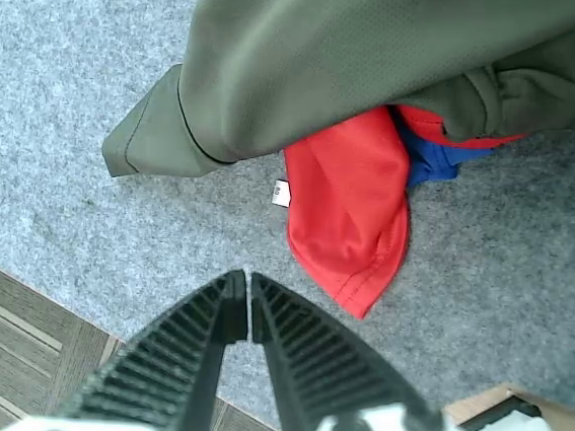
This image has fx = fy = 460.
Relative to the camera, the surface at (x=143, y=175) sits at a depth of 11.3 in.
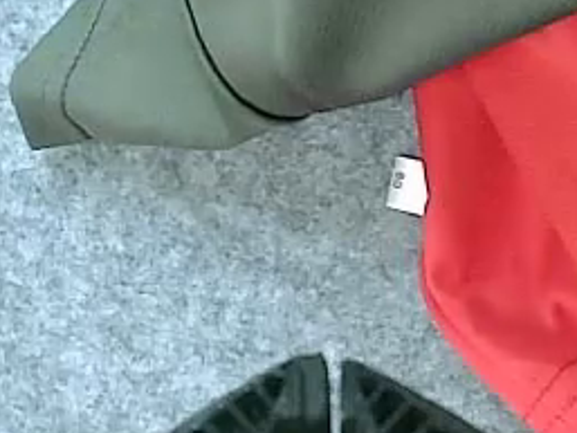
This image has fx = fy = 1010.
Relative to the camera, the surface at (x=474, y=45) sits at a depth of 7.0 in.
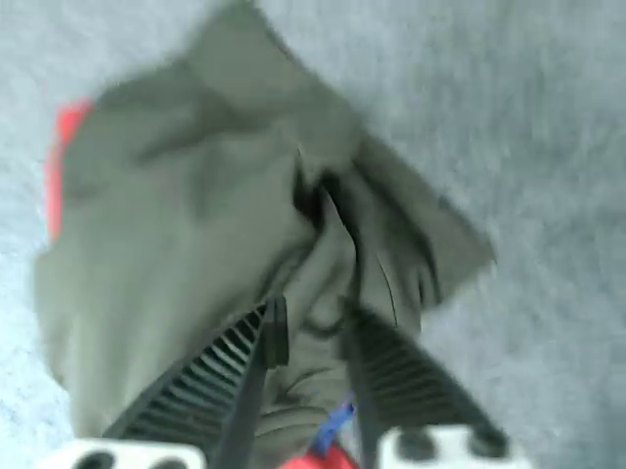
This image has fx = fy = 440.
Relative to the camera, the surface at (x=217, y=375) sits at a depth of 3.8 in.
